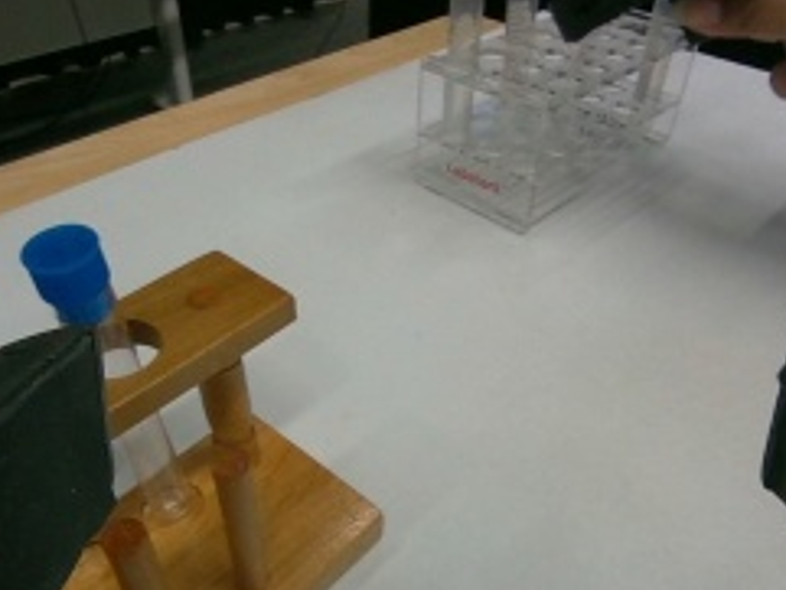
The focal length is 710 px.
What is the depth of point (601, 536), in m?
0.236
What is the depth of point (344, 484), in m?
0.235
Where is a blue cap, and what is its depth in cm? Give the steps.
Position in the image: (63, 255)
Opposite edges: (49, 228), (96, 321)
Span in the image = sqrt((96 - 49)^2 + (321 - 228)^2) = 104 px
Physical span ≈ 2.2 cm
Depth = focal length * physical span / span in the image = 710 * 2.2 / 104 = 15.0 cm
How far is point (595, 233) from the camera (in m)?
0.378
